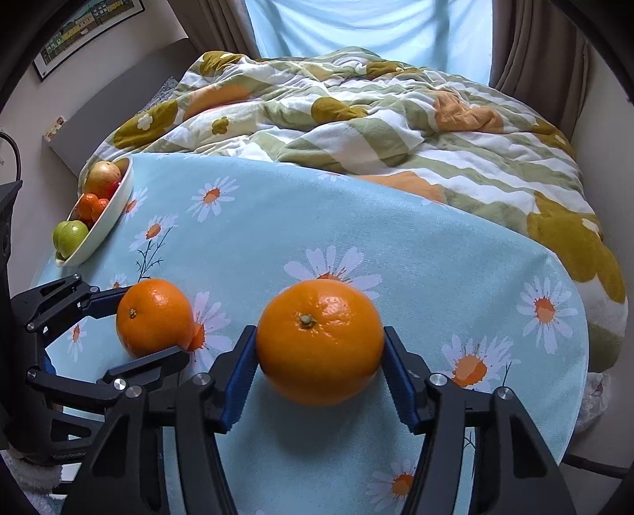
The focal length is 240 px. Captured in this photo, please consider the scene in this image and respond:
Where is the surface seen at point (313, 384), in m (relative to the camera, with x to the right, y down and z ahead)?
(-0.001, 0.044, 0.088)

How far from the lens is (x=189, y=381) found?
0.236 ft

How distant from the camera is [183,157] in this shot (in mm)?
268

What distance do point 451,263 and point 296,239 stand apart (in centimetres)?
10.6

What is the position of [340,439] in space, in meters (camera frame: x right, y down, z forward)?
(0.012, 0.090, 0.106)

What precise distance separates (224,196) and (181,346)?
138mm

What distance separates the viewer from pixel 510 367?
102 millimetres

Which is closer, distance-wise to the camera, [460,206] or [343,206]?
[343,206]

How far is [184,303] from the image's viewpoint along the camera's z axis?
0.135 metres

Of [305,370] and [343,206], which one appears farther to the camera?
[343,206]

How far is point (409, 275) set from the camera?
0.141 m

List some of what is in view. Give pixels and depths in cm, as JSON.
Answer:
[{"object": "rumpled quilt", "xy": [356, 111], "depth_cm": 50.4}]

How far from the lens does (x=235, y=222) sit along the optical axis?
0.187 meters

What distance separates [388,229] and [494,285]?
3.22 inches

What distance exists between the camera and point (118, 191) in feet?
0.691

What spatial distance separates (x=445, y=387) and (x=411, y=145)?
51.0 cm

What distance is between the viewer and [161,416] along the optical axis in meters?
0.060

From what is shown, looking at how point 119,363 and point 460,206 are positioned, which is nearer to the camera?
point 119,363
